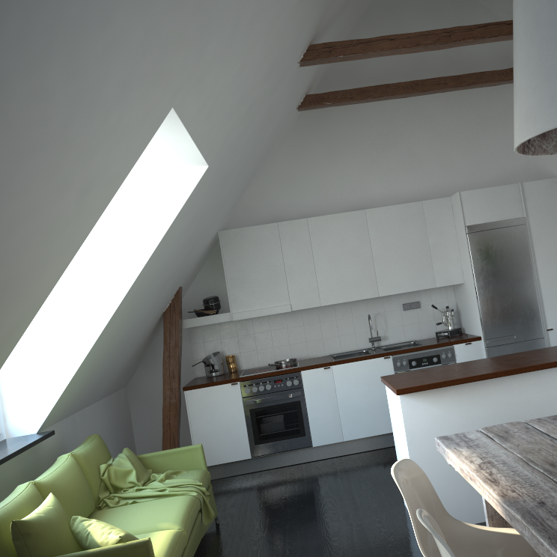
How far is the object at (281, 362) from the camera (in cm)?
674.3
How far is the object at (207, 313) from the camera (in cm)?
680.7
